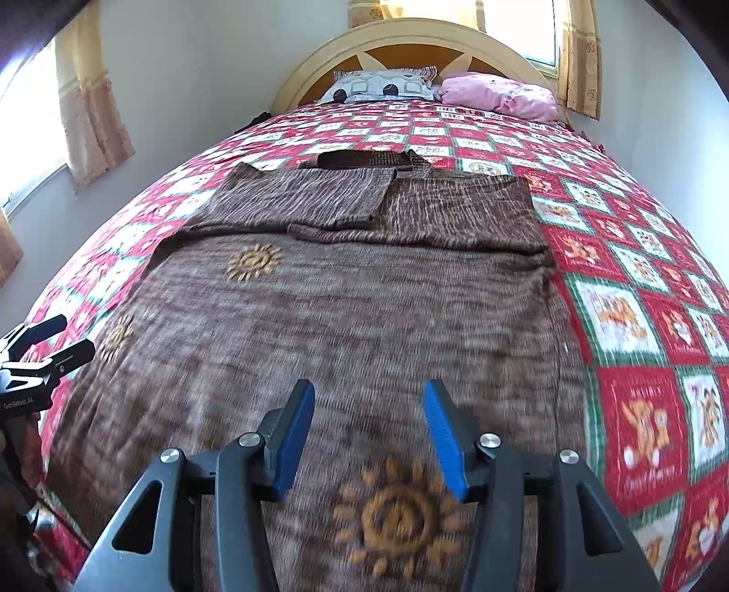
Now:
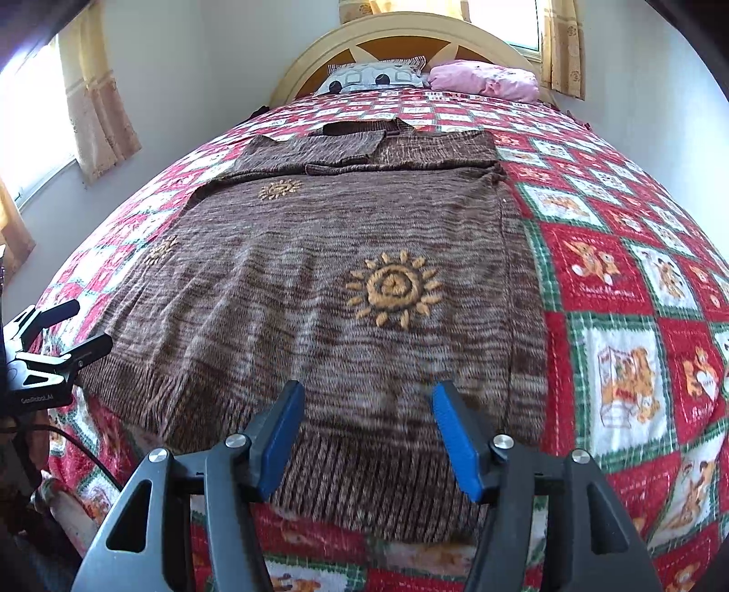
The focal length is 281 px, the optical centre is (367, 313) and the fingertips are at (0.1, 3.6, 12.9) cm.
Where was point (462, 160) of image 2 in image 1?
[502, 239]
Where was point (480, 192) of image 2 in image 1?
[530, 315]
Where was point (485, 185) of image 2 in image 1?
[536, 297]
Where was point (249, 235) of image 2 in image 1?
[208, 354]
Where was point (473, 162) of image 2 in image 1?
[517, 246]
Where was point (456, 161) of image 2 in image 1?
[494, 241]
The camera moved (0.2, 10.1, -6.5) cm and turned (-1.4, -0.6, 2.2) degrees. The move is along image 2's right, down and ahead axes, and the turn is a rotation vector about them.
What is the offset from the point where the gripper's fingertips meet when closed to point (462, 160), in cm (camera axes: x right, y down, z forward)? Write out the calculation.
In image 1: (502, 239)
Lens distortion: too large to triangulate
Estimated depth ~ 25.7 cm
Right of the camera ~ 10.3 cm
Down from the camera ~ -16.6 cm
From the fingertips = (right, down, depth) - fingertips = (10.3, -16.6, 25.7) - (0.1, 3.6, 12.9) = (10.2, -20.2, 12.8) cm
Between the fingers? no
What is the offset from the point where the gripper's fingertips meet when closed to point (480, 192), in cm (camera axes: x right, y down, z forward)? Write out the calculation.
In image 1: (530, 315)
Lens distortion: too large to triangulate
Estimated depth ~ 21.7 cm
Right of the camera ~ 10.0 cm
Down from the camera ~ -10.7 cm
From the fingertips = (right, down, depth) - fingertips = (10.0, -10.7, 21.7) - (0.1, 3.6, 12.9) = (9.9, -14.3, 8.8) cm
Between the fingers? no
